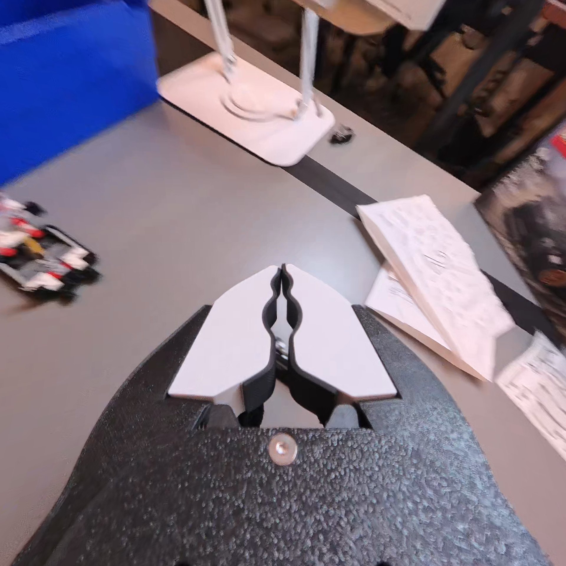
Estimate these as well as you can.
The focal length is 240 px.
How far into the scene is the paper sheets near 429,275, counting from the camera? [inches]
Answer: 10.7 in
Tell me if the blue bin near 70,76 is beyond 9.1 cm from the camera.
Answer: yes
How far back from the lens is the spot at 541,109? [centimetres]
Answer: 156.6 cm
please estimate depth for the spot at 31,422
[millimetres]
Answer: 170 mm
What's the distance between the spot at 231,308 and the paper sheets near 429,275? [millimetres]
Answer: 259 mm
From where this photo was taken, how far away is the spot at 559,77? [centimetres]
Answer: 107.1 cm
